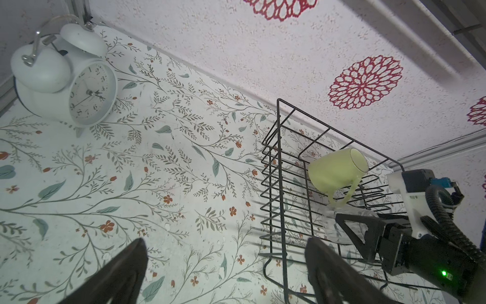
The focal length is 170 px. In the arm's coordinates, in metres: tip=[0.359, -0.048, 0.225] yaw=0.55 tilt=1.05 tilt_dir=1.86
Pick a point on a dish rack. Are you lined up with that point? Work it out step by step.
Dish rack: at (294, 205)
Spot straight below the gripper: (175, 252)
Gap right in the picture ≈ 0.247 m
Gap up in the picture ≈ 0.087 m
Picture right, in the arm's axes = (cos(yaw), sin(yaw)) = (cos(0.55), sin(0.55)) = (0.853, 0.523)
Picture up, in the arm's axes = (-sin(yaw), cos(yaw)) = (-0.523, 0.853)
Move = gap right × picture right + gap up × picture up = 0.247 × (0.853, 0.523) + 0.087 × (-0.523, 0.853) = (0.165, 0.203) m
Target = tip + move = (0.359, -0.048) + (0.165, 0.203) = (0.524, 0.155) m
Length of the move = √(0.165² + 0.203²) = 0.262 m
Lined up (within 0.02 m)? 0.262 ≥ 0.02, so no
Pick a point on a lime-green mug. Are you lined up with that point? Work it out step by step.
Lime-green mug: at (340, 169)
Spot straight below the gripper: (175, 252)
Gap right in the picture ≈ 0.319 m
Gap up in the picture ≈ 0.149 m
Picture right, in the arm's axes = (cos(yaw), sin(yaw)) = (cos(0.55), sin(0.55)) = (0.853, 0.523)
Picture up, in the arm's axes = (-sin(yaw), cos(yaw)) = (-0.523, 0.853)
Move = gap right × picture right + gap up × picture up = 0.319 × (0.853, 0.523) + 0.149 × (-0.523, 0.853) = (0.194, 0.294) m
Target = tip + move = (0.359, -0.048) + (0.194, 0.294) = (0.553, 0.246) m
Length of the move = √(0.194² + 0.294²) = 0.352 m
Lined up (within 0.02 m)? 0.352 ≥ 0.02, so no
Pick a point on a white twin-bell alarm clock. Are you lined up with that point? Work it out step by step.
White twin-bell alarm clock: at (66, 84)
Spot straight below the gripper: (175, 252)
Gap right in the picture ≈ -0.168 m
Gap up in the picture ≈ 0.163 m
Picture right, in the arm's axes = (cos(yaw), sin(yaw)) = (cos(0.55), sin(0.55)) = (0.853, 0.523)
Picture up, in the arm's axes = (-sin(yaw), cos(yaw)) = (-0.523, 0.853)
Move = gap right × picture right + gap up × picture up = -0.168 × (0.853, 0.523) + 0.163 × (-0.523, 0.853) = (-0.229, 0.051) m
Target = tip + move = (0.359, -0.048) + (-0.229, 0.051) = (0.130, 0.003) m
Length of the move = √((-0.229)² + 0.051²) = 0.235 m
Lined up (within 0.02 m)? 0.235 ≥ 0.02, so no
